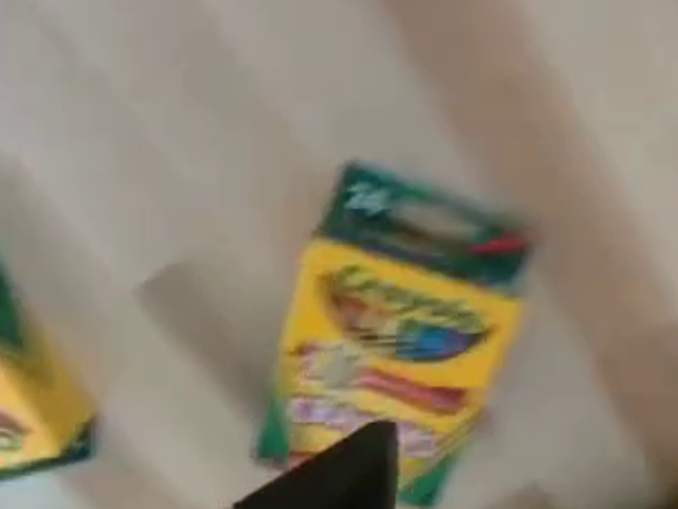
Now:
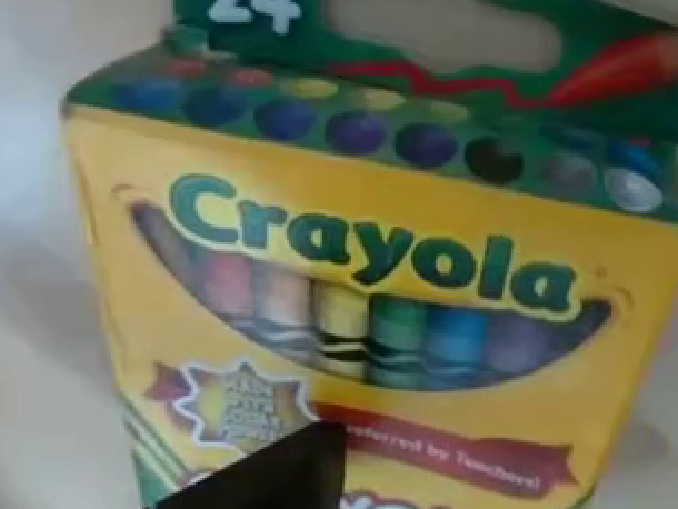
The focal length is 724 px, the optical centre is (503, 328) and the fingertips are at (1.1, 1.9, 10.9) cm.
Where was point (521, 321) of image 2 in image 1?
[457, 333]
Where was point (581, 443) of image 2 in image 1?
[471, 388]
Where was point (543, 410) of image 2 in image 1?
[458, 374]
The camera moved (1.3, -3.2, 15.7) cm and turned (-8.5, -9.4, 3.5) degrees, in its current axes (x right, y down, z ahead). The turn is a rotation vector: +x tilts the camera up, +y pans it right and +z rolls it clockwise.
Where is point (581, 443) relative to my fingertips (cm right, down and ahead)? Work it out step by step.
In image 1: (471, 388)
Lens distortion: small
Without the rotation = (471, 388) rotated by (8.5, 9.4, -3.5) degrees = (591, 278)
Shift in y = 278 - 443 = -165 px
Pixels from centre = 278 - 328 = -50 px
Depth = (focal length · move down - pixels from centre · move ahead) / shift = (724 · (-3.2) - (-50) · 15.7) / (-165) = (-2316.8 - (-785)) / (-165) = -1531.8 / (-165) = 9.3 cm
Right of the camera = (x - centre x) · depth / focal length = (581 - 503) · 9.3 / 724 = 1.0 cm
Down from the camera = (y - centre y) · depth / focal length = (443 - 328) · 9.3 / 724 = 1.5 cm
Offset = (right, down, depth) - fingertips = (1.0, 1.5, 9.3) - (1.1, 1.9, 10.9) = (-0.1, -0.4, -1.6) cm
Would closing now pinch that exact spot? yes
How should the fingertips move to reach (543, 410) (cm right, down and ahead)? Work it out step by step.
In image 1: (458, 374)
Lens distortion: small
Without the rotation = (458, 374) rotated by (8.5, 9.4, -3.5) degrees = (577, 265)
Shift in y = 265 - 410 = -145 px
Pixels from centre = 265 - 328 = -63 px
Depth = (focal length · move down - pixels from centre · move ahead) / shift = (724 · (-3.2) - (-63) · 15.7) / (-145) = (-2316.8 - (-989.1)) / (-145) = -1327.7 / (-145) = 9.2 cm
Right of the camera = (x - centre x) · depth / focal length = (543 - 503) · 9.2 / 724 = 0.5 cm
Down from the camera = (y - centre y) · depth / focal length = (410 - 328) · 9.2 / 724 = 1.0 cm
Offset = (right, down, depth) - fingertips = (0.5, 1.0, 9.2) - (1.1, 1.9, 10.9) = (-0.6, -0.9, -1.7) cm
Would closing now pinch that exact spot? maybe
